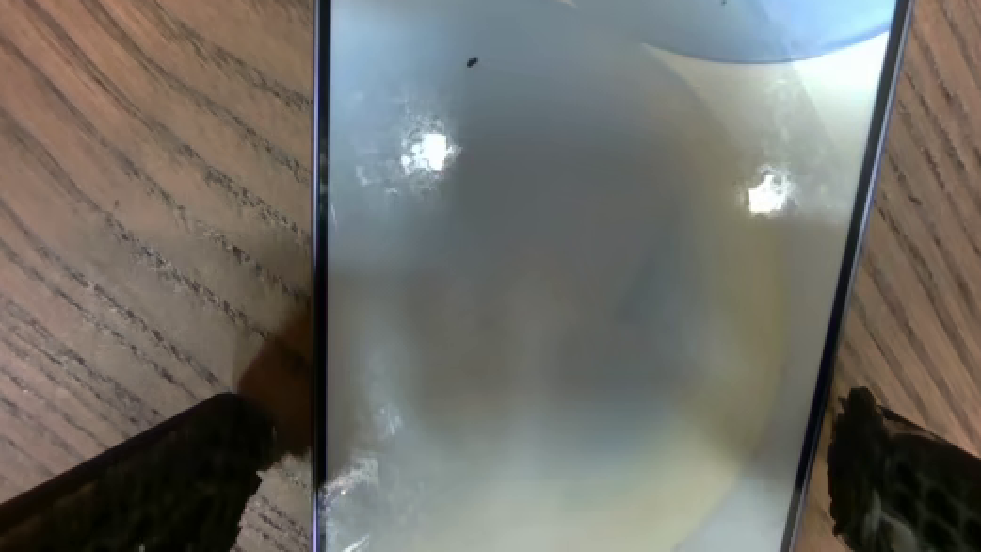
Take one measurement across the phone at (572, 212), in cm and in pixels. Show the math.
Actual size: about 8.2 cm
Opposite edges: (315, 212), (867, 212)
Apparent size = 867 - 315 = 552 px
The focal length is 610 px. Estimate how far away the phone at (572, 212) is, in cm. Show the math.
Distance from the camera = focal length * actual size / apparent size = 610 * 8.2 / 552 = 9.1 cm
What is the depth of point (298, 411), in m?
0.098
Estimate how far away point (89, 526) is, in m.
0.064
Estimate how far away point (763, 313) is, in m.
0.094
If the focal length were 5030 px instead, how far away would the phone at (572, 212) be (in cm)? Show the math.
Distance from the camera = focal length * actual size / apparent size = 5030 * 8.2 / 552 = 74.7 cm
